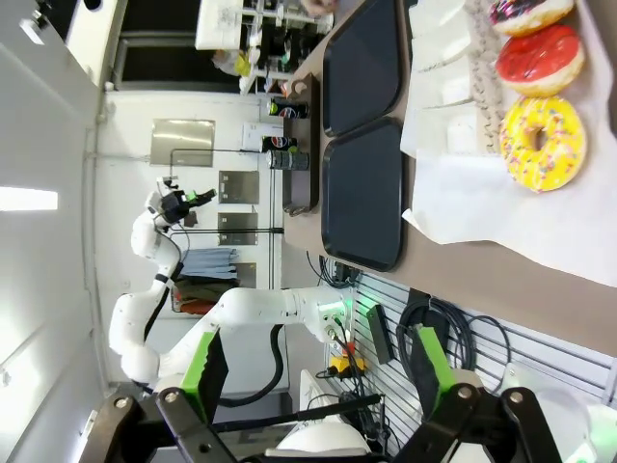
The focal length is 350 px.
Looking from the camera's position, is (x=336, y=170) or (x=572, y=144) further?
(x=336, y=170)

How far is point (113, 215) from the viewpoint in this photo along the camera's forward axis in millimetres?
3739

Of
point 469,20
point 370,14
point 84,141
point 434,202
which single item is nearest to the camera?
point 469,20

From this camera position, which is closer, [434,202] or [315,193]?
[434,202]

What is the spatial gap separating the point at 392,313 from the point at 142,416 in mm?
796

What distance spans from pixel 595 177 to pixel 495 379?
16.63 inches

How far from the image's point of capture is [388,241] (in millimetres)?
587

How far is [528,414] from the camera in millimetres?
72

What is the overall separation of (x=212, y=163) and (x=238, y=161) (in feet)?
1.065

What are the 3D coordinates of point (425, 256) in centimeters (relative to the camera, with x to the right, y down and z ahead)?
(16.9, 2.6, 48.8)

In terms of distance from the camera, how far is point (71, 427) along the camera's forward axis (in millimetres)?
2376

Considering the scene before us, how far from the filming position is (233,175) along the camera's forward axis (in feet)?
13.642

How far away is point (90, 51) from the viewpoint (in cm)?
317.2

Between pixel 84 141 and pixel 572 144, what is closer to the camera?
pixel 572 144

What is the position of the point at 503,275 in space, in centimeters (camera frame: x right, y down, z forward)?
(21.8, 4.1, 34.9)

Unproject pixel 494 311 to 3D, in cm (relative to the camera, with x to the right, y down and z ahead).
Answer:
(21.5, 8.5, 36.2)

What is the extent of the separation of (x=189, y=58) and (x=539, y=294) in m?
4.887

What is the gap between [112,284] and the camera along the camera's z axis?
374.3 cm

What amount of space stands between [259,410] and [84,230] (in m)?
2.944

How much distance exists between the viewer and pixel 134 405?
94 mm

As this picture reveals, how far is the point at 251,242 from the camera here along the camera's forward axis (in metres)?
4.244

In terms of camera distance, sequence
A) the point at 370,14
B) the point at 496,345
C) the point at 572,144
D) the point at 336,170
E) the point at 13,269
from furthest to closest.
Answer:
the point at 13,269
the point at 336,170
the point at 370,14
the point at 496,345
the point at 572,144

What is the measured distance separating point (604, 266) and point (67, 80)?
13.048ft
